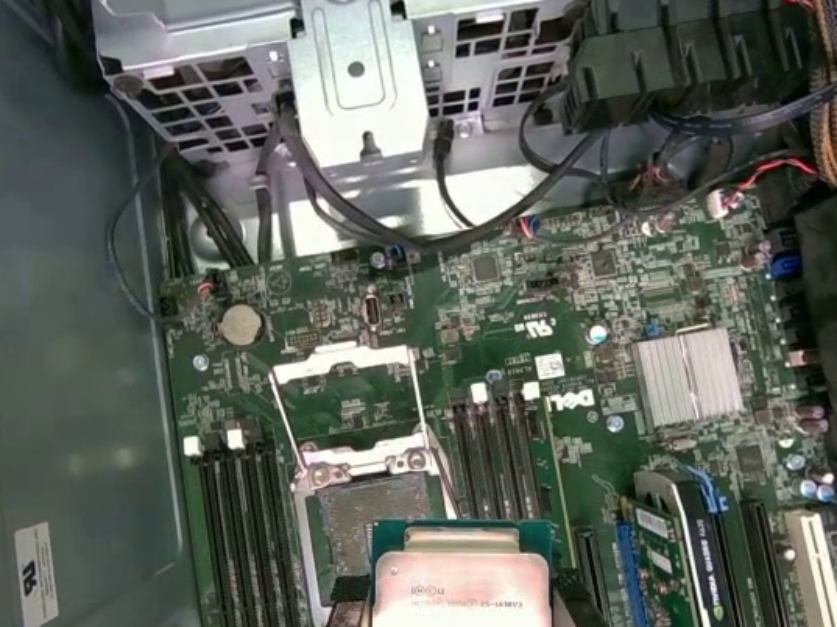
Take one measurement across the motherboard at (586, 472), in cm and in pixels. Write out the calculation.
True size ≈ 30.7 cm
Edge pixels: (188, 518), (821, 446)
Size in the image = sqrt((821 - 188)^2 + (518 - 446)^2) = 637 px
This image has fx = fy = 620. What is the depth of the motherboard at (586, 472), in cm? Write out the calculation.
Depth = focal length * true size / size in the image = 620 * 30.7 / 637 = 29.9 cm
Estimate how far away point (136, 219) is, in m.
0.299
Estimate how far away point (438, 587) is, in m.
0.142
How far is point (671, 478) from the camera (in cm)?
24.1
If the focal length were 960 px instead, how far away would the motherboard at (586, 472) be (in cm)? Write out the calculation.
Depth = focal length * true size / size in the image = 960 * 30.7 / 637 = 46.3 cm
